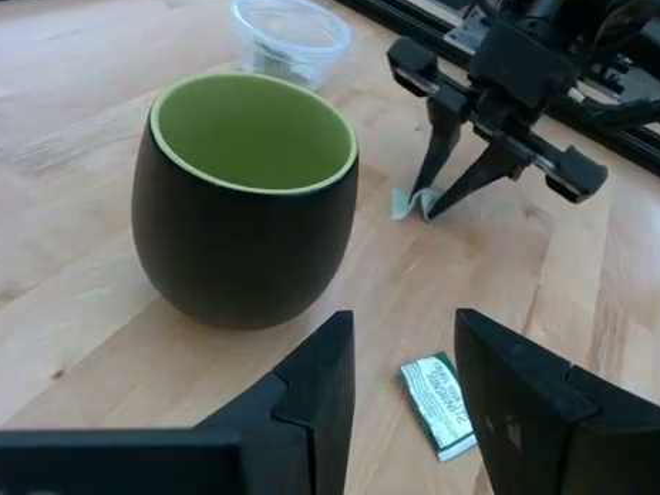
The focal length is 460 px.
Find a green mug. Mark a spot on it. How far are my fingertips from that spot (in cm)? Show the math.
Where the fingertips would meet: at (402, 324), depth ≈ 11.0 cm
Green mug: at (246, 172), depth ≈ 23.9 cm
Forward = object depth − fingertip depth = 23.9 − 11.0 = 12.9 cm
Right of the fingertips ≈ -6.9 cm
Down from the fingertips ≈ -5.6 cm
Distance = √(forward² + right² + down²) = √(12.9² + (-6.9)² + (-5.6)²) = 15.7 cm
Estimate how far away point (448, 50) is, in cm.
57.2
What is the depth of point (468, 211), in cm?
37.8
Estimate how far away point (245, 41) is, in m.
0.393
